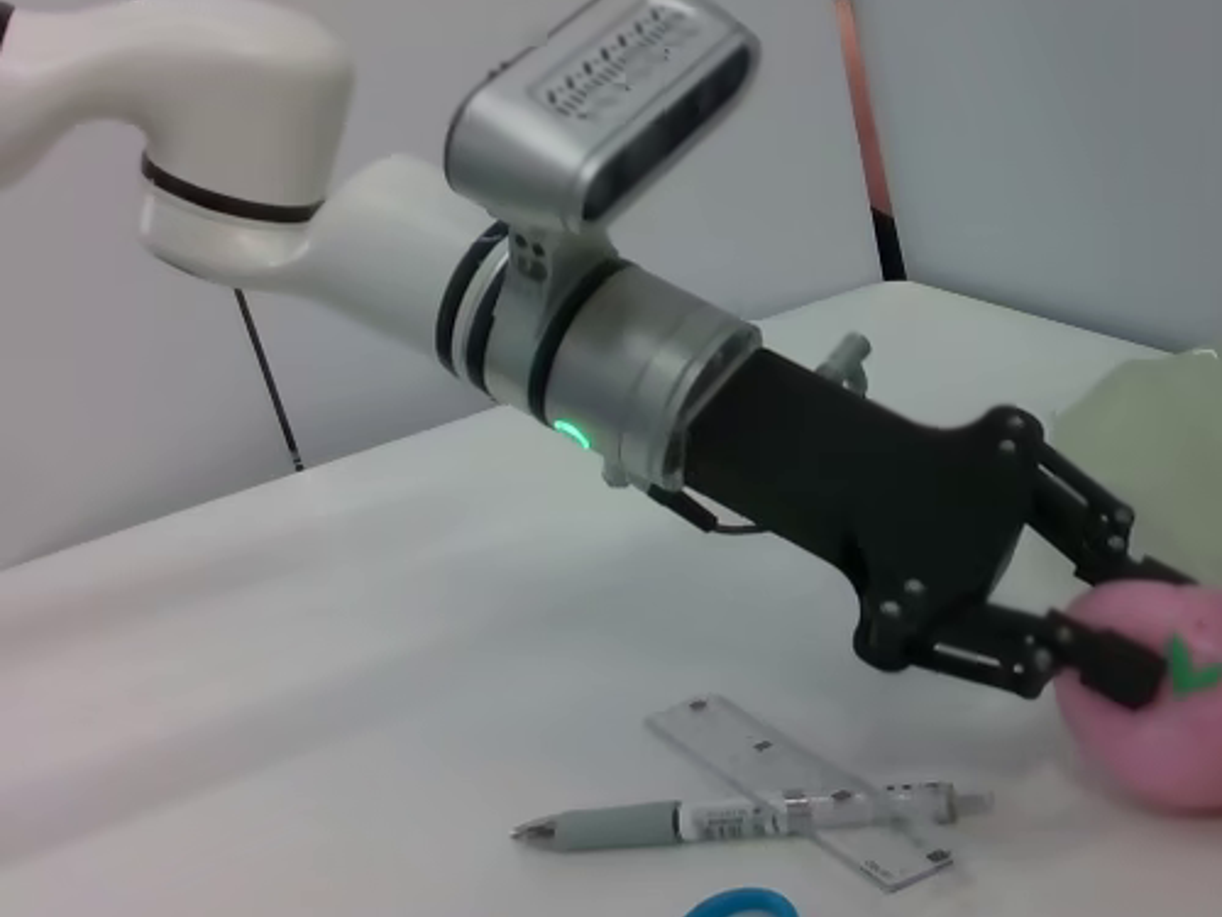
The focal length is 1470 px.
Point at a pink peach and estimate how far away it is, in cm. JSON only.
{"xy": [1215, 710], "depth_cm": 39.3}
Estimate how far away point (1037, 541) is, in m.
0.599
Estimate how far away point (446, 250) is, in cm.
44.5
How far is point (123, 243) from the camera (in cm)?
83.8
